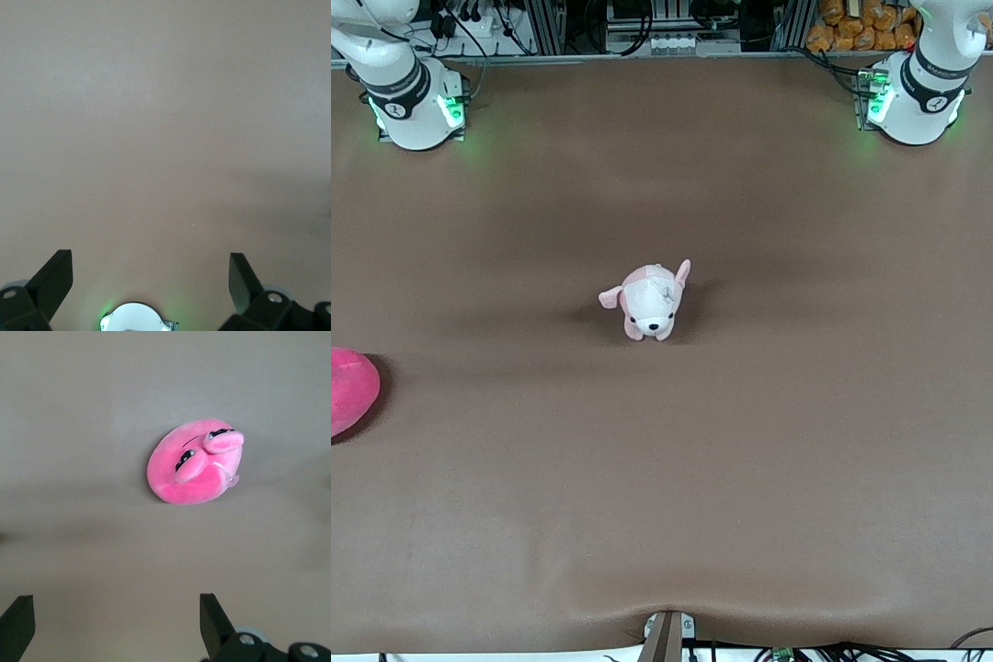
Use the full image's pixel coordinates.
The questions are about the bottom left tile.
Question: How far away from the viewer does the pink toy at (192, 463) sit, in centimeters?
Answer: 45.1 cm.

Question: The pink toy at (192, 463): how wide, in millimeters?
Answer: 173 mm.

